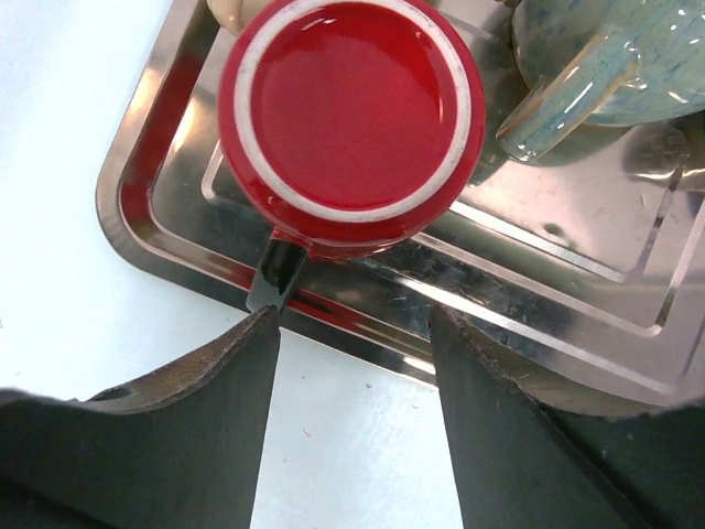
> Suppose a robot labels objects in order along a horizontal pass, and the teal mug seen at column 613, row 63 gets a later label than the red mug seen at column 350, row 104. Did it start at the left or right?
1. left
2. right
1. left
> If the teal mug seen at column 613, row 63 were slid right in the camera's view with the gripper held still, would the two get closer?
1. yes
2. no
2. no
